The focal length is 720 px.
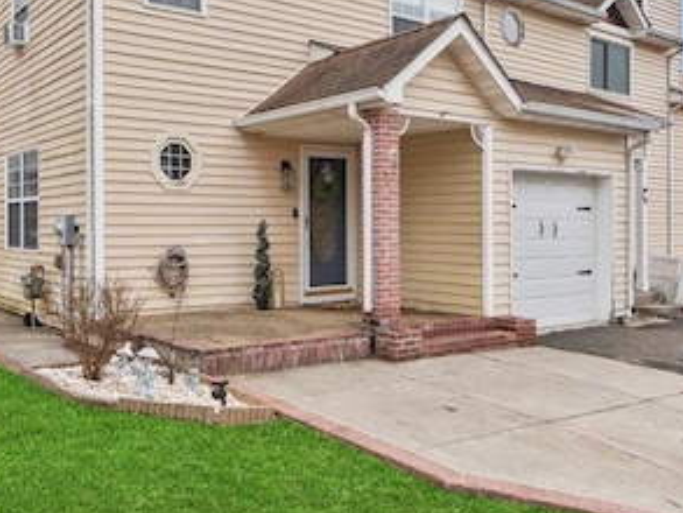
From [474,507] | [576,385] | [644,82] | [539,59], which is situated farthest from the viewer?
[644,82]

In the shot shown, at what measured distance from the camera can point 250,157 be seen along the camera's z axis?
947cm

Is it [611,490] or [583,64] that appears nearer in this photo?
[611,490]

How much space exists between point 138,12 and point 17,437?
541cm

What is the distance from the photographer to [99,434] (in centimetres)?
507

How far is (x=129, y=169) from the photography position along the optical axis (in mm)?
8378

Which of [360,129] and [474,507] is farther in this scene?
[360,129]

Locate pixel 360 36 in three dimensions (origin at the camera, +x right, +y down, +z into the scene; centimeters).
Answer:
(27, -334, 1055)

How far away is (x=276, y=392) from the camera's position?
21.2 feet

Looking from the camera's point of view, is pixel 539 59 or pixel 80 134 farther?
pixel 539 59

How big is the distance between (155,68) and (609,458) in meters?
6.45

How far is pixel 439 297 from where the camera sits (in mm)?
9867

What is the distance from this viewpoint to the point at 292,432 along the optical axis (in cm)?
535

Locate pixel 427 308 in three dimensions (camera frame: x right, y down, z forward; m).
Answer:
(1.16, 0.68, 9.99)

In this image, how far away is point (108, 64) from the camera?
8.13 meters

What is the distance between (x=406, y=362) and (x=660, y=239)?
500 inches

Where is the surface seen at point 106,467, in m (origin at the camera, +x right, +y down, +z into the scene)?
(-1.46, 1.28, 4.49)

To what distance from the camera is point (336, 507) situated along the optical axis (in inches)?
163

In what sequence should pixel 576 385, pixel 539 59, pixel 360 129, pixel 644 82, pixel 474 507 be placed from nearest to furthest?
pixel 474 507, pixel 576 385, pixel 360 129, pixel 539 59, pixel 644 82

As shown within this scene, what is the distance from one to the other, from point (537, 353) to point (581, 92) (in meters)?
7.53

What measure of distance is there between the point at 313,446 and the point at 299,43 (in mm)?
6478

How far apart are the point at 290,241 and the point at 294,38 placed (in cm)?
286

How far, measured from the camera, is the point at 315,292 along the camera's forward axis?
10250 millimetres
